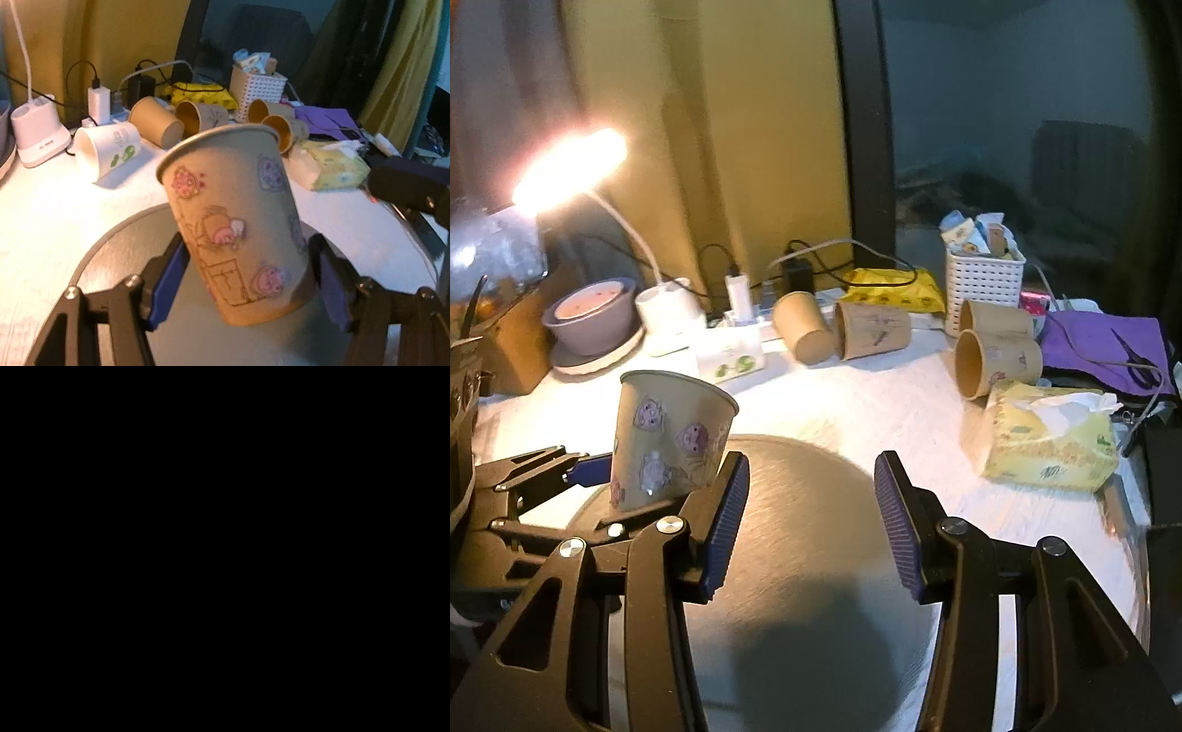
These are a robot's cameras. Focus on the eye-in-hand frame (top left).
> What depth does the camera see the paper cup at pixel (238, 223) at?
approx. 8.9 cm
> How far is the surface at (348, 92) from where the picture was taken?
approx. 89.9 cm
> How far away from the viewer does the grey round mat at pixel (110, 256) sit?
approx. 19.4 cm
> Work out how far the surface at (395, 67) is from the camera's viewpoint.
approx. 69.0 cm
